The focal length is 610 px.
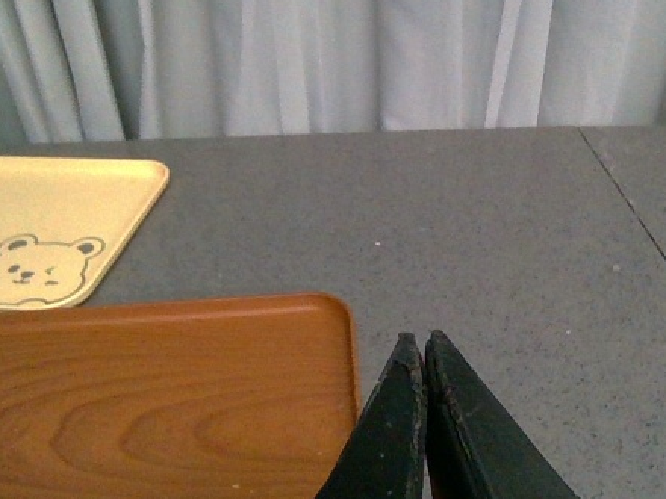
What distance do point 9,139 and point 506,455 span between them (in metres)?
0.792

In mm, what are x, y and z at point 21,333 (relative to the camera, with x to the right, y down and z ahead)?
(-226, 61, 458)

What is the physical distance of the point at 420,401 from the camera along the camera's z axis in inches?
3.22

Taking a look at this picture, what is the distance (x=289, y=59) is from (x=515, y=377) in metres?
0.410

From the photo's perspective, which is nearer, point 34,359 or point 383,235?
point 34,359

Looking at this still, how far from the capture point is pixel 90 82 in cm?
66.8

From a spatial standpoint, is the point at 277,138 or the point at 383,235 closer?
the point at 383,235

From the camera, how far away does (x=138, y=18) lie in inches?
24.51

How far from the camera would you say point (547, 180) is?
59.4 centimetres

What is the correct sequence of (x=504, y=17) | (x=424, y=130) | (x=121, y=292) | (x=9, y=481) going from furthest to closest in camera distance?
(x=424, y=130), (x=504, y=17), (x=121, y=292), (x=9, y=481)

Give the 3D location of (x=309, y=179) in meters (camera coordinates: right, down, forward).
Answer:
(-0.023, -0.073, 0.621)

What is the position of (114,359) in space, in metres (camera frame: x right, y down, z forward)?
(-0.150, 0.075, 0.431)

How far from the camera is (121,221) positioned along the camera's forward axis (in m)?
0.570

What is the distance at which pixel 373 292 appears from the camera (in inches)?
18.62

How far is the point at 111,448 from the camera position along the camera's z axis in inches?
14.72

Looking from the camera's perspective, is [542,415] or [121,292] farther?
[121,292]

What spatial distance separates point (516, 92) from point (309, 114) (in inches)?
9.25

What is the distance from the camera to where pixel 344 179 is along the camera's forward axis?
0.618 m

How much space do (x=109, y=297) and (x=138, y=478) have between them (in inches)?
6.84

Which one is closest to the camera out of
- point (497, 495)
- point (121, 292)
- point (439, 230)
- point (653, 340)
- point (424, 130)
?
point (497, 495)

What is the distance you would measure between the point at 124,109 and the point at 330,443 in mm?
499

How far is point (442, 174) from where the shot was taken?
61.3 cm
